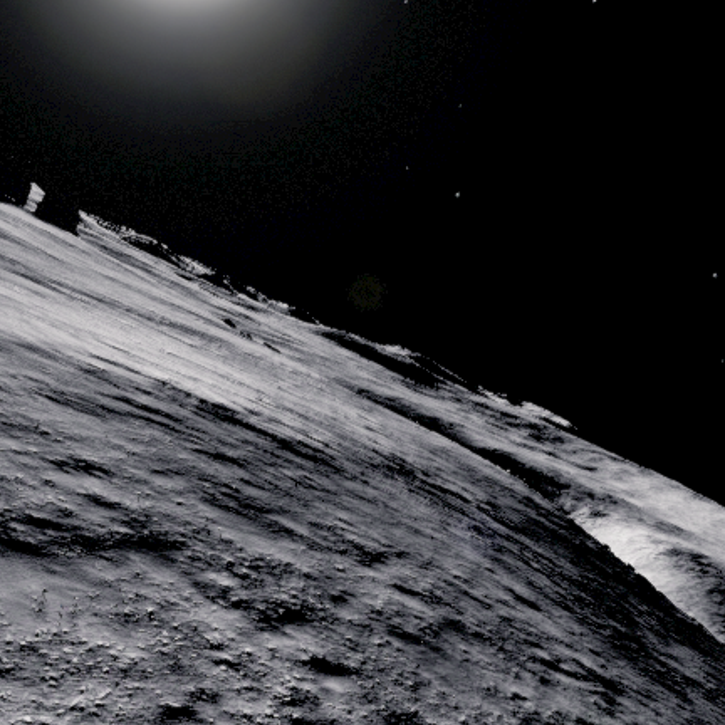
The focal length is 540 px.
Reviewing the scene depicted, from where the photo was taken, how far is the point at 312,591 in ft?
28.3

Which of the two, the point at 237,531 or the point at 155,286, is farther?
the point at 155,286

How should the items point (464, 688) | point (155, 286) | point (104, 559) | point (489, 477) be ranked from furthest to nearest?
point (155, 286) > point (489, 477) > point (464, 688) > point (104, 559)

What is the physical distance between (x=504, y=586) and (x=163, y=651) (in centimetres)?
1148

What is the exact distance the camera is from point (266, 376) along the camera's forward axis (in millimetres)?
30161

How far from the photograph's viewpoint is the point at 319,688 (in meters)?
6.28

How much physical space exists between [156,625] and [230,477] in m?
5.83

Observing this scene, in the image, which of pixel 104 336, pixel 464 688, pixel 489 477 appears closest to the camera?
pixel 464 688

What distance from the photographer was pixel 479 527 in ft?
65.7

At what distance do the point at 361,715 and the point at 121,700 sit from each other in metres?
2.75

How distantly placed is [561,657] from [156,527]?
968 centimetres

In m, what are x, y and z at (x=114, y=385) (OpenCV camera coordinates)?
(-6.30, 0.68, 14.58)

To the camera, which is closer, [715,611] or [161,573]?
[161,573]

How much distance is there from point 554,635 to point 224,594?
986 cm

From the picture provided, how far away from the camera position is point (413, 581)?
1135 cm

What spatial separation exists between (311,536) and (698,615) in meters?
82.9

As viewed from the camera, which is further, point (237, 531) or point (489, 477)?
point (489, 477)

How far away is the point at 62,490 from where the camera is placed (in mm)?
8035

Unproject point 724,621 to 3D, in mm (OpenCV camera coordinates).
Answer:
(51460, 37067, 69246)

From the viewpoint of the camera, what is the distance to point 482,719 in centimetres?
741

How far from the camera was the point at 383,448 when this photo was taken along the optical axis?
2496cm

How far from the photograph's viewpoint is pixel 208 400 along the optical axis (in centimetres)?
1786

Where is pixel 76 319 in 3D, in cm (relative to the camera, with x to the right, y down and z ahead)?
(-1060, -146, 2153)
